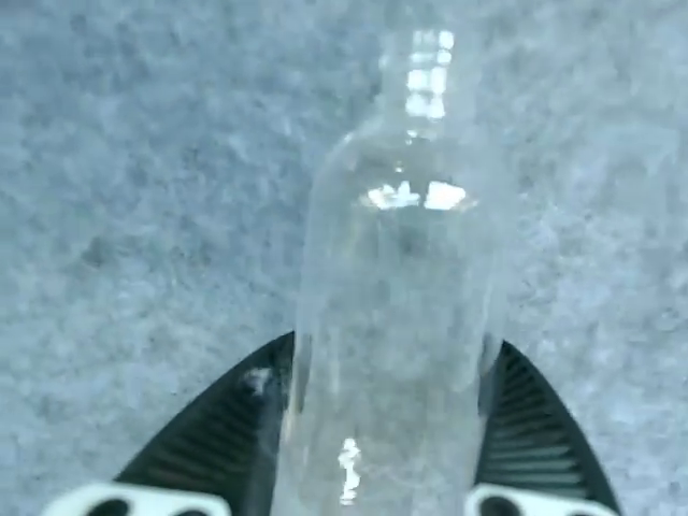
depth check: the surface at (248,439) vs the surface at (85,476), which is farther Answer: surface at (85,476)
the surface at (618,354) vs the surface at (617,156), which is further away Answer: surface at (618,354)
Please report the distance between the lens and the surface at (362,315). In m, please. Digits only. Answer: 0.120
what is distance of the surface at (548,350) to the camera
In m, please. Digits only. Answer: 0.132
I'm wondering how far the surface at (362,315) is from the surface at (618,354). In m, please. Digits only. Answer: 0.072
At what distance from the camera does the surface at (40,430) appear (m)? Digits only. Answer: 0.147
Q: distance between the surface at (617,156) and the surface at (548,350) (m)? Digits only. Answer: 0.053
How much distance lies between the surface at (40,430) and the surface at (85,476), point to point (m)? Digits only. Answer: 0.021
